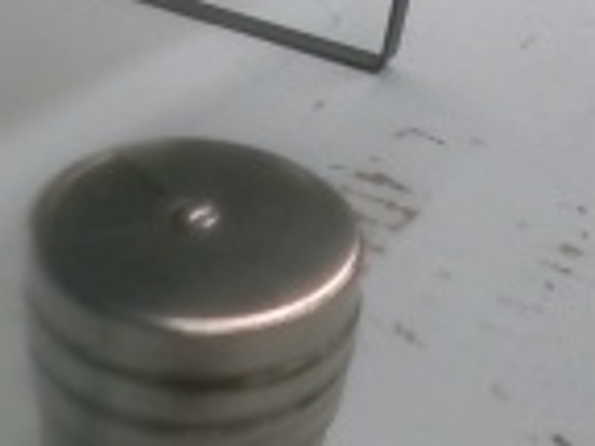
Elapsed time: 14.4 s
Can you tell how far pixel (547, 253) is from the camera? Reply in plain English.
Pixel (547, 253) has a depth from the camera of 10.0 in.
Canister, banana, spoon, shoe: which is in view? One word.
Canister
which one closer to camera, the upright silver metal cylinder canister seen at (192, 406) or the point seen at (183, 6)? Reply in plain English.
The upright silver metal cylinder canister seen at (192, 406) and the point seen at (183, 6) differ in depth, and the closer of them is the upright silver metal cylinder canister.
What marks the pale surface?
It has scattered brownish scuffs and worn patches.
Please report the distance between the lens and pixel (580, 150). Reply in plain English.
From where the picture was taken, pixel (580, 150) is about 12.0 in away.
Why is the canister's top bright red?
It isn't red; it's silver.
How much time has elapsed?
The elapsed time is 14.4 s.
